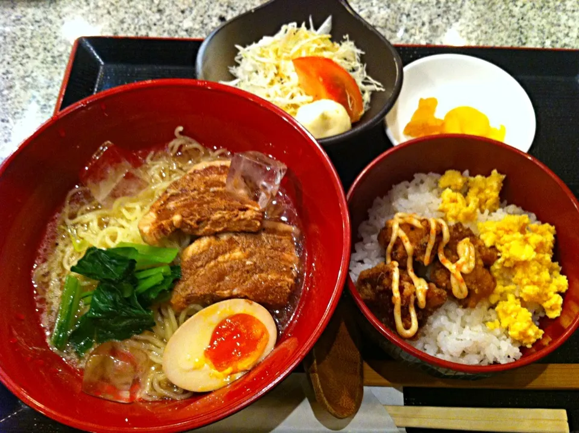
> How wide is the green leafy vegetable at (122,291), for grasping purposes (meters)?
0.069
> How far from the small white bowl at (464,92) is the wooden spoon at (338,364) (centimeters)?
23.3
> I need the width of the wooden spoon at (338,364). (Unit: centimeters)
3.3
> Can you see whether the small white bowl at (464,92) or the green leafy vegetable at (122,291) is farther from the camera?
small white bowl
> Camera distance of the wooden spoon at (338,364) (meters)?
0.319
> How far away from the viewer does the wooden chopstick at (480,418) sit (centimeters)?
32.0
